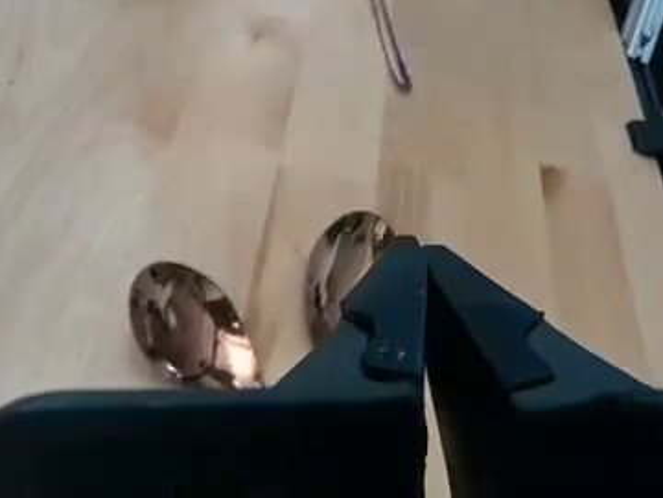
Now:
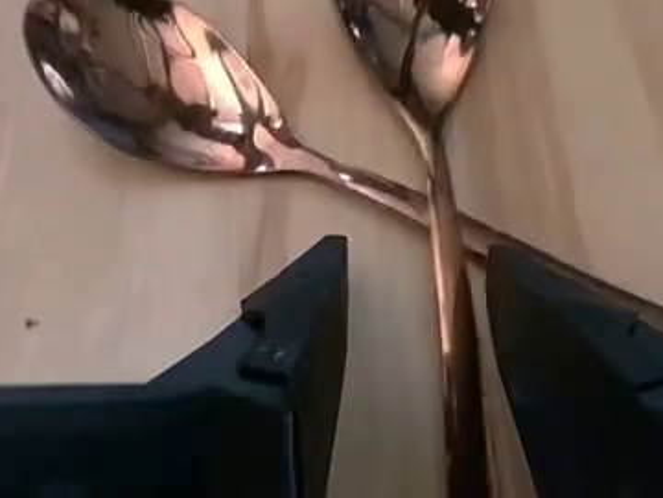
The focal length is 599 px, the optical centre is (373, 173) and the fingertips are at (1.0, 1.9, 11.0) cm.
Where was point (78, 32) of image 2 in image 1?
[166, 310]
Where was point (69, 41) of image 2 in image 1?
[161, 316]
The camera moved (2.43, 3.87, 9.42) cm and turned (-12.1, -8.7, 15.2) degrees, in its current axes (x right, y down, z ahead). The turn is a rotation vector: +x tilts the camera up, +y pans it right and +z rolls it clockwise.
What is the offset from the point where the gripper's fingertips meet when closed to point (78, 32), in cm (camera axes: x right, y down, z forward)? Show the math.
Same point in image 1: (166, 310)
Lens distortion: small
Without the rotation = (166, 310) rotated by (12.1, 8.7, -15.2) degrees = (291, 214)
Disparity in x = 291 − 78 = 213 px
Pixels from centre = 291 − 373 = -82 px
Depth = (focal length × move right − pixels from centre × move ahead) / disparity = (599 × 2.43 − (-82) × 9.42) / 213 = (1455.57 − (-772.44)) / 213 = 2228.01 / 213 = 10.5 cm
Right of the camera = (x − centre x) × depth / focal length = (78 − 373) × 10.5 / 599 = -5.2 cm
Down from the camera = (y − centre y) × depth / focal length = (32 − 173) × 10.5 / 599 = -2.5 cm
From the fingertips = (right, down, depth) − fingertips = (-5.2, -2.5, 10.5) − (1.0, 1.9, 11.0) = (-6.2, -4.4, -0.5) cm
Between the fingers? no
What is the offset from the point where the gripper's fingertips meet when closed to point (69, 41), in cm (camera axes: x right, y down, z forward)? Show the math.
Same point in image 1: (161, 316)
Lens distortion: small
Without the rotation = (161, 316) rotated by (12.1, 8.7, -15.2) degrees = (289, 220)
Disparity in x = 289 − 69 = 220 px
Pixels from centre = 289 − 373 = -84 px
Depth = (focal length × move right − pixels from centre × move ahead) / disparity = (599 × 2.43 − (-84) × 9.42) / 220 = (1455.57 − (-791.28)) / 220 = 2246.85 / 220 = 10.2 cm
Right of the camera = (x − centre x) × depth / focal length = (69 − 373) × 10.2 / 599 = -5.2 cm
Down from the camera = (y − centre y) × depth / focal length = (41 − 173) × 10.2 / 599 = -2.2 cm
From the fingertips = (right, down, depth) − fingertips = (-5.2, -2.2, 10.2) − (1.0, 1.9, 11.0) = (-6.2, -4.1, -0.8) cm
Between the fingers? no
